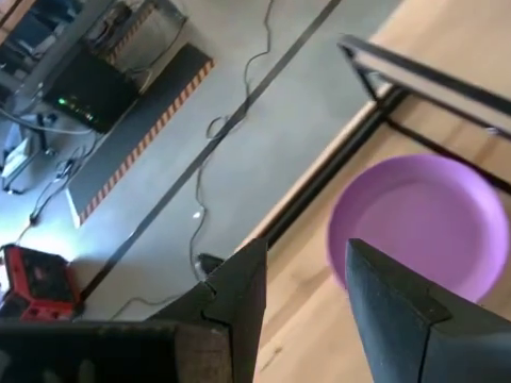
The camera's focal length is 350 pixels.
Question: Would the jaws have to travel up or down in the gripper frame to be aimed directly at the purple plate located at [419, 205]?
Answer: Down

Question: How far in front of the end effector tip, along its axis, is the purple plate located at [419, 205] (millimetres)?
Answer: Around 293 millimetres

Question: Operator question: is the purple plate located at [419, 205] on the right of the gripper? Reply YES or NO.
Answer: YES

